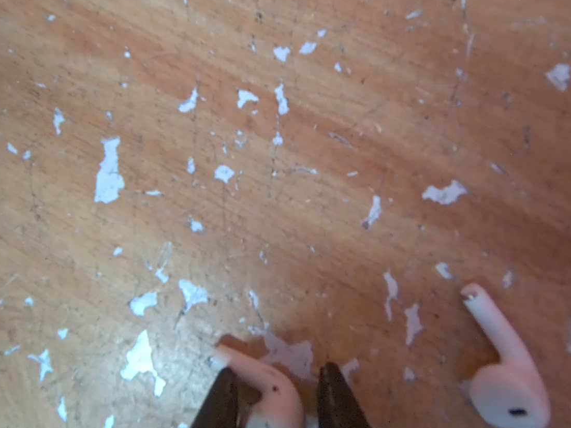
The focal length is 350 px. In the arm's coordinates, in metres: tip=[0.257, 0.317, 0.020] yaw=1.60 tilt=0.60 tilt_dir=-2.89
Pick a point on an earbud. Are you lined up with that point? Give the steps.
Earbud: pixel (275, 424)
Spot straight below the gripper: (275, 383)
Offset right in the image ≈ 0.001 m
Offset up in the image ≈ -0.008 m
Image right, in the arm's axes = (cos(yaw), sin(yaw)) = (cos(1.60), sin(1.60)) = (-0.029, 1.000)
Image up, in the arm's axes = (-sin(yaw), cos(yaw)) = (-1.000, -0.029)
Move = offset right * image right + offset up * image up = 0.001 * (-0.029, 1.000) + (-0.008) * (-1.000, -0.029) = (0.008, 0.001) m
New position = tip + move = (0.257, 0.317) + (0.008, 0.001) = (0.265, 0.318) m
Distance to move = sqrt(0.008^2 + 0.001^2) = 0.008 m
Lined up (within 0.02 m)? 0.008 < 0.02, so yes
